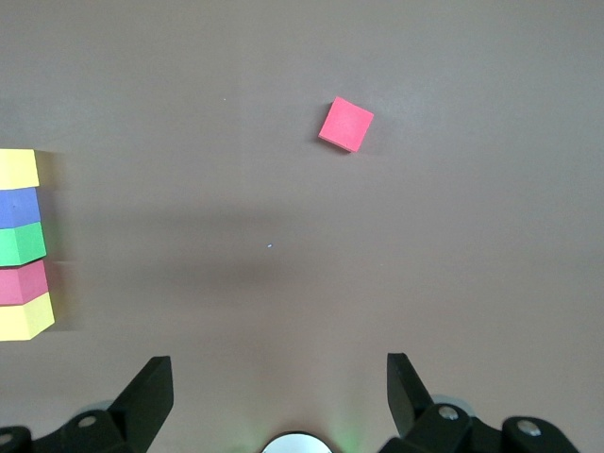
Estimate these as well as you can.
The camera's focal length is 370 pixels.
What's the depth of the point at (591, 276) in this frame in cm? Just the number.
63.2

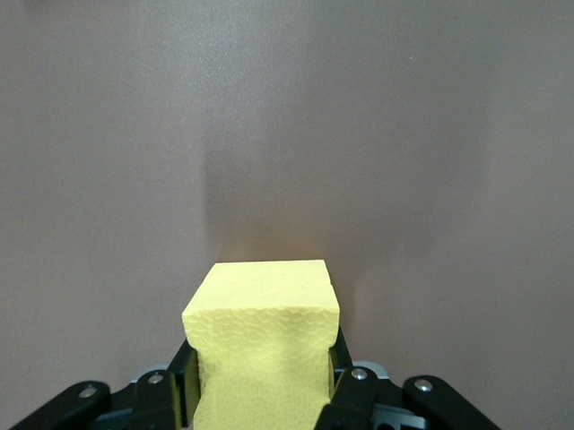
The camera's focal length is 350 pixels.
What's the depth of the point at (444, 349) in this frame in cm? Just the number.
19.8

